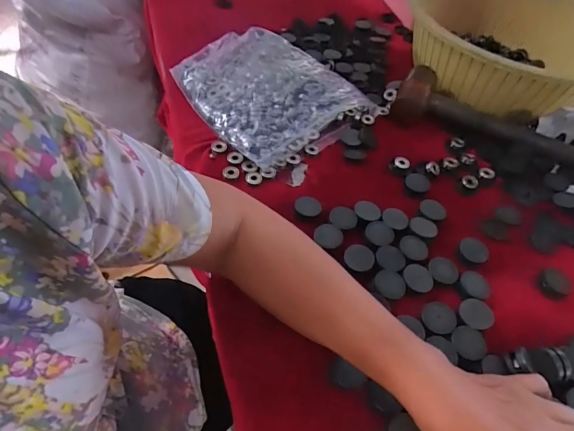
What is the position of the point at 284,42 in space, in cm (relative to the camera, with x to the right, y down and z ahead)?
(-0.4, -30.8, 65.5)

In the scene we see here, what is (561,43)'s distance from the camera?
818 millimetres

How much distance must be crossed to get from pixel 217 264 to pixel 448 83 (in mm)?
476

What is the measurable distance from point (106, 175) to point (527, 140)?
56.9cm

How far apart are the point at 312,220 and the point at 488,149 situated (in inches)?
12.82

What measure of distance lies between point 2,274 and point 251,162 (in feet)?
1.04

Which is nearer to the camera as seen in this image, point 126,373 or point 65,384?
point 65,384

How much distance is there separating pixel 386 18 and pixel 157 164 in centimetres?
73.0

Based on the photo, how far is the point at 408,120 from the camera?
56.4 centimetres

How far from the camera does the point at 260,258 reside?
0.996 feet

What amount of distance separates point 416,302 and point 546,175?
0.31 meters

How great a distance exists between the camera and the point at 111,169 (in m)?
0.23

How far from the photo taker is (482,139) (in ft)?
1.85

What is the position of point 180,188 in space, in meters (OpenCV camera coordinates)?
(-0.078, -0.020, 0.271)

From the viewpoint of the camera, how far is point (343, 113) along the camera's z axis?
1.803 feet

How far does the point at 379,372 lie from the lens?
0.27 metres

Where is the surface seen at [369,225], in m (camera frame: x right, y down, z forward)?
(0.098, 0.011, 0.435)

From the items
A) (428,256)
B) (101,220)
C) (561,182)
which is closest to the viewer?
(101,220)

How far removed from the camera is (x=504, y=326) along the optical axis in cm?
38.1

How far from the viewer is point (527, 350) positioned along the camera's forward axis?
0.35 metres

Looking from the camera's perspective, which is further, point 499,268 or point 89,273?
point 499,268

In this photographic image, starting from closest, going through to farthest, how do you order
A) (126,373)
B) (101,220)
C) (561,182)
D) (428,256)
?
1. (101,220)
2. (126,373)
3. (428,256)
4. (561,182)

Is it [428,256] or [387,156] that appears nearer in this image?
[428,256]
